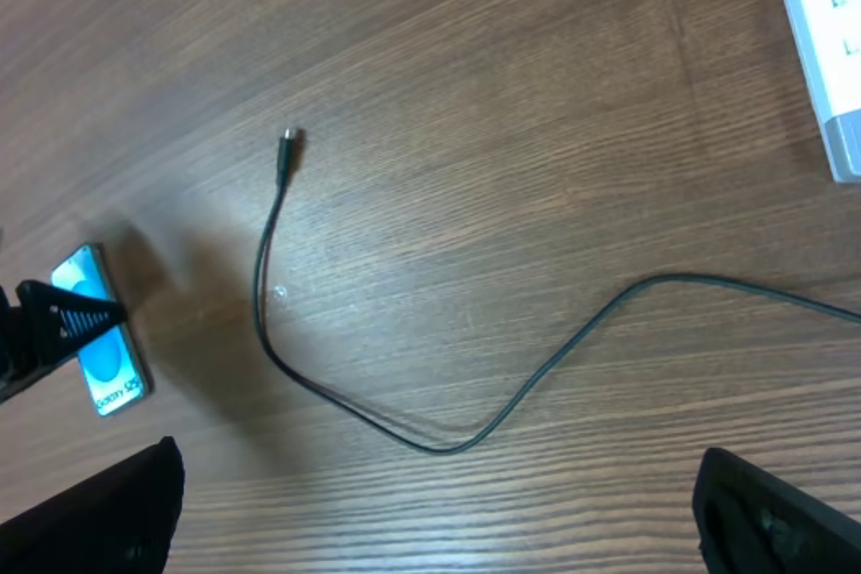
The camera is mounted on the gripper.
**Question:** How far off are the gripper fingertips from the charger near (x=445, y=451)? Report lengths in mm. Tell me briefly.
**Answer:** I estimate 262 millimetres.

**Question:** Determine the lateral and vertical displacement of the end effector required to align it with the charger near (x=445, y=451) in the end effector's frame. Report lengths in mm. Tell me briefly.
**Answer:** The gripper should go 3 millimetres right and 175 millimetres down.

